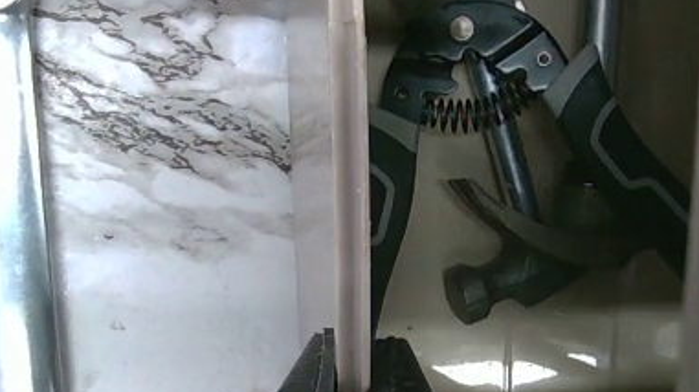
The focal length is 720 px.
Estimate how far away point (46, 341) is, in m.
0.199
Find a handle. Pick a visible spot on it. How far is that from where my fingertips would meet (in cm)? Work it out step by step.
Where the fingertips would meet: pixel (366, 355), depth ≈ 14.9 cm
Handle: pixel (646, 200), depth ≈ 21.1 cm
Ahead = object depth − fingertip depth = 21.1 − 14.9 = 6.2 cm
Right of the fingertips ≈ 8.0 cm
Down from the fingertips ≈ -3.8 cm
Straight-line distance = √(ahead² + right² + down²) = √(6.2² + 8.0² + (-3.8)²) = 10.8 cm
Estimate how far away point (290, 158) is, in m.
0.210
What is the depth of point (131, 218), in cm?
20.5
